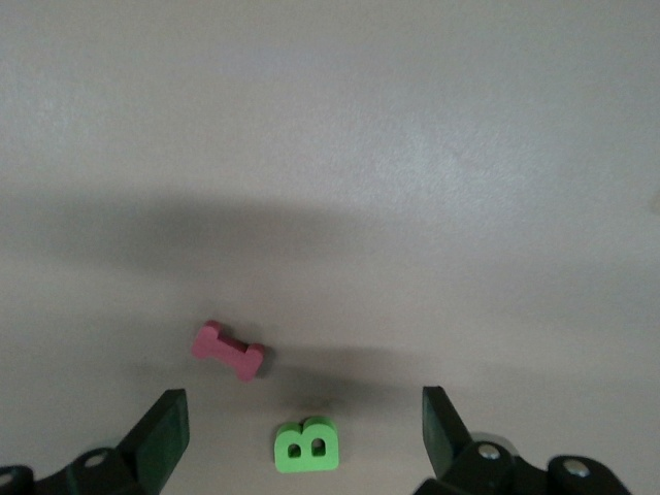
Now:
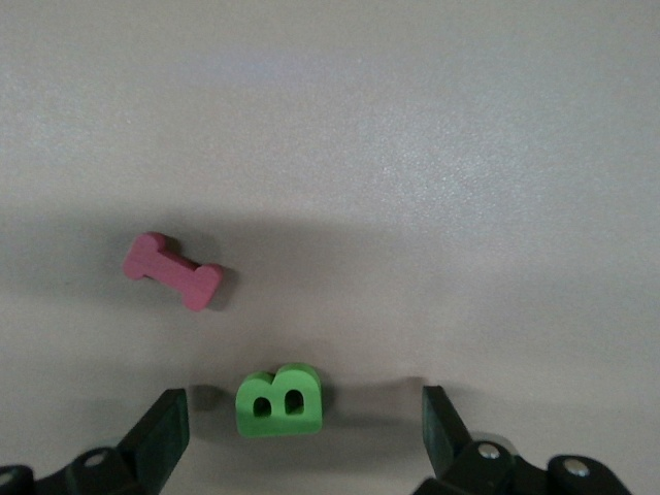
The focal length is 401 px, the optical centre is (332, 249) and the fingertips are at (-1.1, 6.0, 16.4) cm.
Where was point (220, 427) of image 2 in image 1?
[261, 463]
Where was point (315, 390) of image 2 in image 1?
[334, 437]
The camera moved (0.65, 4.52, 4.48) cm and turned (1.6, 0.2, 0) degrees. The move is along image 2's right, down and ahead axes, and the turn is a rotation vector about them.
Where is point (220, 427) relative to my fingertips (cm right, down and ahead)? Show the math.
Same point in image 1: (261, 463)
Lens distortion: small
Without the rotation = (261, 463) rotated by (-1.6, -0.2, 0) degrees = (258, 478)
Disparity in y = 478 - 427 = 51 px
Pixels from centre = 478 - 249 = 229 px
Depth = (focal length × move down - pixels from centre × move ahead) / disparity = (401 × 4.52 - 229 × 4.48) / 51 = (1812.52 - 1025.92) / 51 = 786.6 / 51 = 15.4 cm
Right of the camera = (x - centre x) × depth / focal length = (220 - 332) × 15.4 / 401 = -4.3 cm
Down from the camera = (y - centre y) × depth / focal length = (427 - 249) × 15.4 / 401 = 6.8 cm
Offset = (right, down, depth) - fingertips = (-4.3, 6.8, 15.4) - (-1.1, 6.0, 16.4) = (-3.2, 0.8, -1.0) cm
Between the fingers? maybe
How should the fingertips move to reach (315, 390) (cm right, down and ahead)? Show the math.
Same point in image 1: (334, 437)
Lens distortion: small
Without the rotation = (334, 437) rotated by (-1.6, -0.2, 0) degrees = (333, 451)
Disparity in y = 451 - 390 = 61 px
Pixels from centre = 451 - 249 = 202 px
Depth = (focal length × move down - pixels from centre × move ahead) / disparity = (401 × 4.52 - 202 × 4.48) / 61 = (1812.52 - 904.96) / 61 = 907.56 / 61 = 14.9 cm
Right of the camera = (x - centre x) × depth / focal length = (315 - 332) × 14.9 / 401 = -0.6 cm
Down from the camera = (y - centre y) × depth / focal length = (390 - 249) × 14.9 / 401 = 5.2 cm
Offset = (right, down, depth) - fingertips = (-0.6, 5.2, 14.9) - (-1.1, 6.0, 16.4) = (0.5, -0.8, -1.5) cm
Between the fingers? yes
